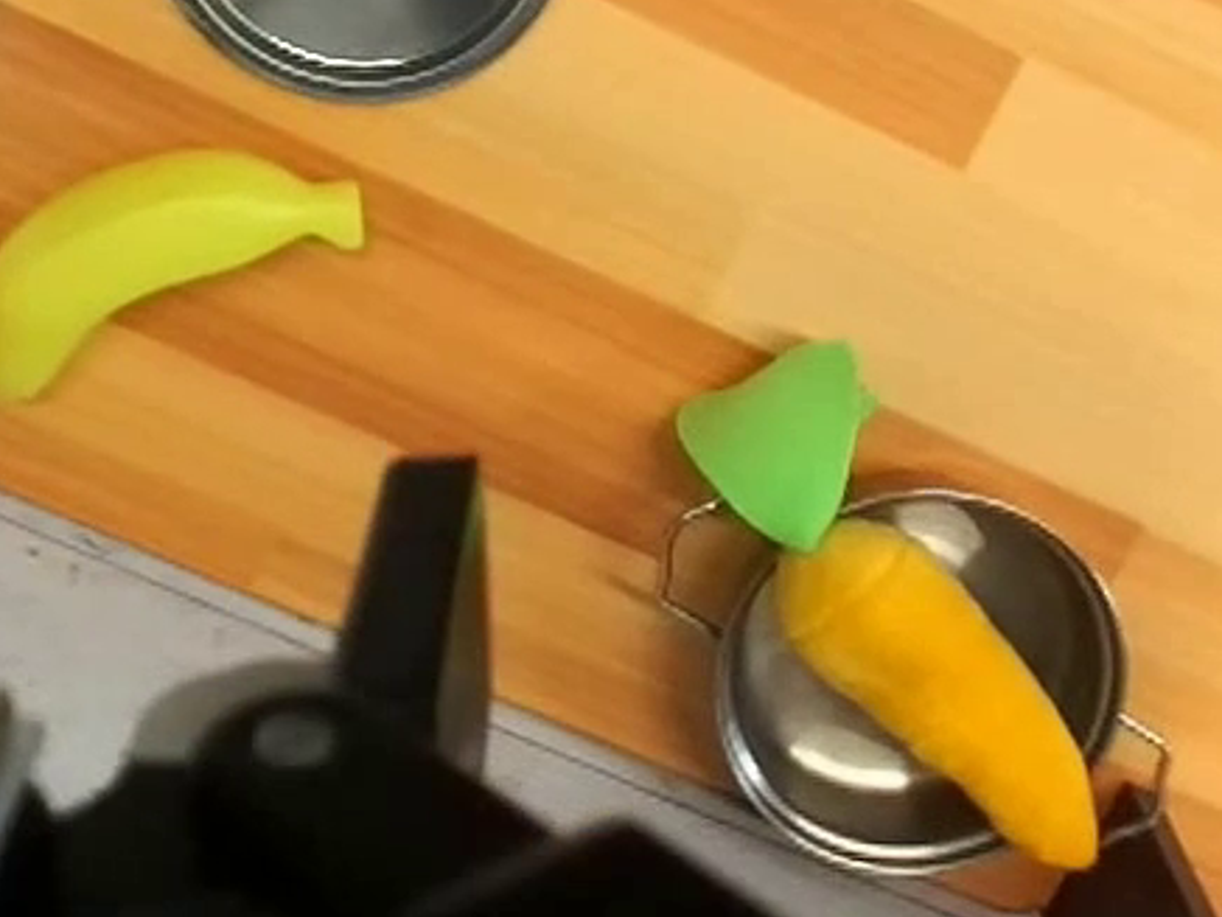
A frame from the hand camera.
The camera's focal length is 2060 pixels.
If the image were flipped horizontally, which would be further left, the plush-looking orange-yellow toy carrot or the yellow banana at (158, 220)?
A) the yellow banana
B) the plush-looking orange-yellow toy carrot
B
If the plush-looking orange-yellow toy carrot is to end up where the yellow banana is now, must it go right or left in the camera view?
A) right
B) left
B
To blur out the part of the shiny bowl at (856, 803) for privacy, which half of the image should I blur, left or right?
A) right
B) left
A
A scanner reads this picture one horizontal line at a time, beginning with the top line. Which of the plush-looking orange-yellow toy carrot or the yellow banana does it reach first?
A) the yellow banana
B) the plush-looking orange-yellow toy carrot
A
